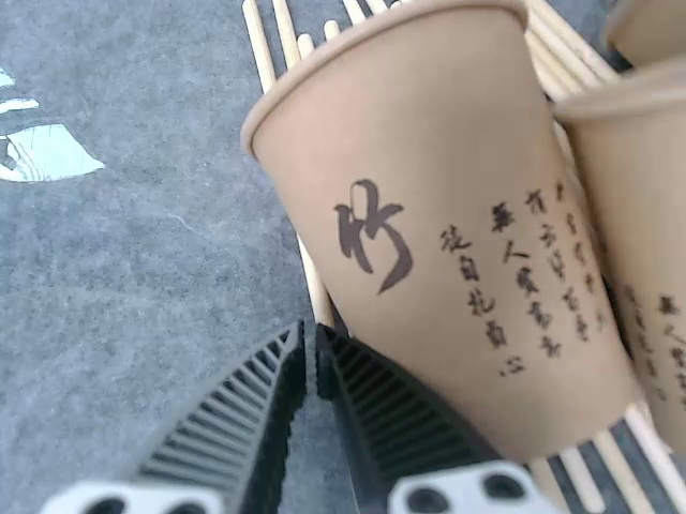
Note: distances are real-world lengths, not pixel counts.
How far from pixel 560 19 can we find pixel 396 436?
0.165m

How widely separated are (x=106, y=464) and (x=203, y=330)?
0.152 feet

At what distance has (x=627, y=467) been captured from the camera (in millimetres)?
139

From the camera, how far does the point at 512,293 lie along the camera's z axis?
0.093 meters

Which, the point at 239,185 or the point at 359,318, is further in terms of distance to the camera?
the point at 239,185

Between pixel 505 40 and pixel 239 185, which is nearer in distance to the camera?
pixel 505 40

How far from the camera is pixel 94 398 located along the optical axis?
146mm

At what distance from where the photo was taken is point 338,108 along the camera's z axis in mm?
93

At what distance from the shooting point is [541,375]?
0.092m

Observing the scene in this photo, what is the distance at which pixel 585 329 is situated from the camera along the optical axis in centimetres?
9.6

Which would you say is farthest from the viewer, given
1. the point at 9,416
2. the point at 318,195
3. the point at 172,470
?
the point at 9,416

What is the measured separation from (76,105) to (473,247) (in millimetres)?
151

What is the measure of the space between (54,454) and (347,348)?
10.0 centimetres

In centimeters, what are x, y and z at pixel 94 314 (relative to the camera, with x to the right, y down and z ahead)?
(-7.8, 1.8, 15.3)

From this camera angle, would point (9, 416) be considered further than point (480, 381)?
Yes

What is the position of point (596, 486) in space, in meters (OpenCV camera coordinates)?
(0.074, 0.067, 0.141)

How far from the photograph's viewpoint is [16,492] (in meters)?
0.139

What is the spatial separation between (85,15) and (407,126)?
155 mm

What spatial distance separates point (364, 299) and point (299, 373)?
33mm

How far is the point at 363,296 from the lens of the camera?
0.100 m

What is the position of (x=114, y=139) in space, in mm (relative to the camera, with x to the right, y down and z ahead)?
(-79, -41, 168)

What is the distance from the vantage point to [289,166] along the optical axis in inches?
4.11

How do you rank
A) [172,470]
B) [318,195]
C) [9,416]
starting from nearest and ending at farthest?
1. [172,470]
2. [318,195]
3. [9,416]
